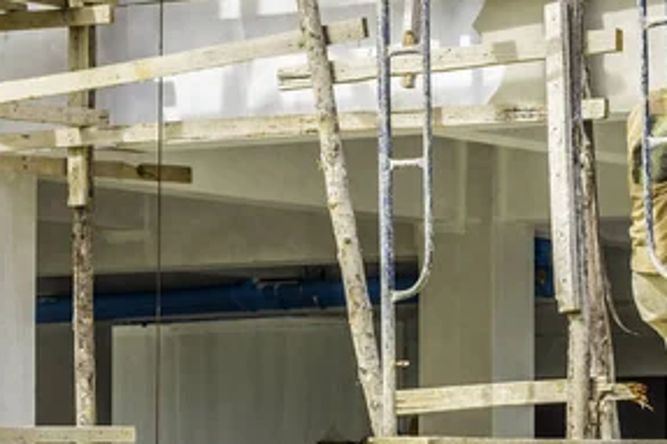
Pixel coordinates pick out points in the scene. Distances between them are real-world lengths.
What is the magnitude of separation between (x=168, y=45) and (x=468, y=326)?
3680 millimetres

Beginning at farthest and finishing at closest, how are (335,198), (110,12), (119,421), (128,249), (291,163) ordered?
(119,421), (128,249), (291,163), (110,12), (335,198)

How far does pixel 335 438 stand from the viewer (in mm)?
20829

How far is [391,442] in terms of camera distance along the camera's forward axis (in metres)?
7.95

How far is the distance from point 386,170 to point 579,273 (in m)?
1.47

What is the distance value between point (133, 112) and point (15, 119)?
934mm

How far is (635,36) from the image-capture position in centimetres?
1003

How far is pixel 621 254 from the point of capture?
61.6ft

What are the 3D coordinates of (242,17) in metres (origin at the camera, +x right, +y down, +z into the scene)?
(-0.39, -0.88, 11.33)

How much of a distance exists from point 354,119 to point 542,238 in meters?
6.04

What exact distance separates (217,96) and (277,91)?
0.31m

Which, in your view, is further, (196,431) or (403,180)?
(196,431)

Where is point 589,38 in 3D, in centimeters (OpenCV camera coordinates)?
(96, -69, 985)

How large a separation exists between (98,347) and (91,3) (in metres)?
11.7

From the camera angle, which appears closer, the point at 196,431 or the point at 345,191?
the point at 345,191

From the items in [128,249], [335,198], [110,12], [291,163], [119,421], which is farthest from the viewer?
[119,421]

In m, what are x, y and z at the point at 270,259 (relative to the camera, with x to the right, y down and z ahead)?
(-0.39, 0.23, 16.29)

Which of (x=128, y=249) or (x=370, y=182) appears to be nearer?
(x=370, y=182)

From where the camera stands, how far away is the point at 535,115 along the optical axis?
33.3 ft

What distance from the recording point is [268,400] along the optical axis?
21.8 metres

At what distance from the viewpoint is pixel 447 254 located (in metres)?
14.8

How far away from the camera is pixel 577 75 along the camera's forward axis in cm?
966

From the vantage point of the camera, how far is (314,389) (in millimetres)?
21676
